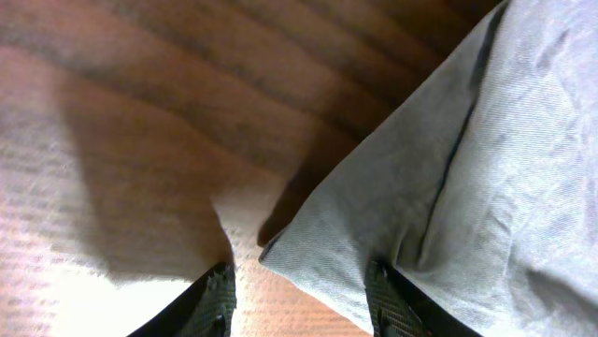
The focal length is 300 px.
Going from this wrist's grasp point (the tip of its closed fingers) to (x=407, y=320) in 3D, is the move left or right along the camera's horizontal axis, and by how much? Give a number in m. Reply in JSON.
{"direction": "right", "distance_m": 0.023}

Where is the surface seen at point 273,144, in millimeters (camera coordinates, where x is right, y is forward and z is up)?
(-8, 86, 7)

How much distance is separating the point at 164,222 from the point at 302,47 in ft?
0.196

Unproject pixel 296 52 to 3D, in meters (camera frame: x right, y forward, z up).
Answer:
(-0.001, 0.079, 0.030)

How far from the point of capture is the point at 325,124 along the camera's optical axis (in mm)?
89

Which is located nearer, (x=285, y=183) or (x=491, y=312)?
(x=285, y=183)

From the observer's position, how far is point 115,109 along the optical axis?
69 millimetres

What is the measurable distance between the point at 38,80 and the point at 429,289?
13.2 cm

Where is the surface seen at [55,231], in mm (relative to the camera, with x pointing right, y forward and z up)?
(-61, 74, -15)

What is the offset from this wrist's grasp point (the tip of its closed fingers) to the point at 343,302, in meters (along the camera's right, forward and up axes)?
(0.015, 0.010, -0.013)

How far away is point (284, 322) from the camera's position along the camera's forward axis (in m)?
0.112

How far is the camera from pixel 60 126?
66 millimetres

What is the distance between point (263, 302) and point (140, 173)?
61 mm

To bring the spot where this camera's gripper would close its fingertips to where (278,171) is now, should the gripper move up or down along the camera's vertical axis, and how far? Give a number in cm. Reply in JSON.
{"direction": "up", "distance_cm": 3.3}

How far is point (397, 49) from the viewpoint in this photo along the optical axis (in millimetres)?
89

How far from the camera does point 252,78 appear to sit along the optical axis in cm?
7.7

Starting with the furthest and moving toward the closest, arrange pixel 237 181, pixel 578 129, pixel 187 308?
pixel 578 129 > pixel 237 181 > pixel 187 308

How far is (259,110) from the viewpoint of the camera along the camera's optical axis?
0.265ft

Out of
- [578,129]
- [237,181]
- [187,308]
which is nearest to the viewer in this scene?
[187,308]

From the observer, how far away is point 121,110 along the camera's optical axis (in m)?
0.070

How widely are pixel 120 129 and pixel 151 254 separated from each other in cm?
3.6

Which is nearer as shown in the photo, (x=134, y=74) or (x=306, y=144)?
(x=134, y=74)

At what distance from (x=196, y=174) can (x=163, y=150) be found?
1.0cm

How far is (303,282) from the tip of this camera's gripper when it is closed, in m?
0.006

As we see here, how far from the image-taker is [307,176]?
9.3 centimetres
